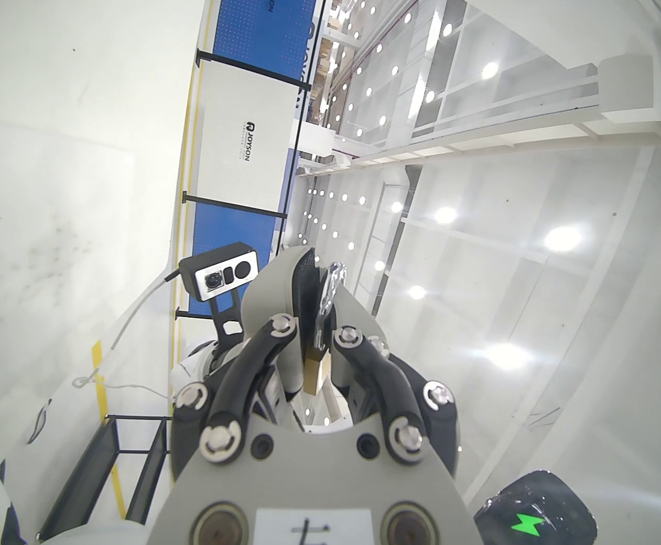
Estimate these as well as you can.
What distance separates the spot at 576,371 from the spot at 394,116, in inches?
About 357.1 inches, straight-line.
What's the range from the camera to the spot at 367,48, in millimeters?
10422 millimeters, roughly.
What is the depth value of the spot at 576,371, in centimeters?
480.9 centimeters, roughly.
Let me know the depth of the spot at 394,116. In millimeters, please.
The spot at 394,116 sits about 8977 millimeters away.
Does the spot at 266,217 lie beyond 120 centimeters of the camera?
yes
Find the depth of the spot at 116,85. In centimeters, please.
It's about 25.0 centimeters away.
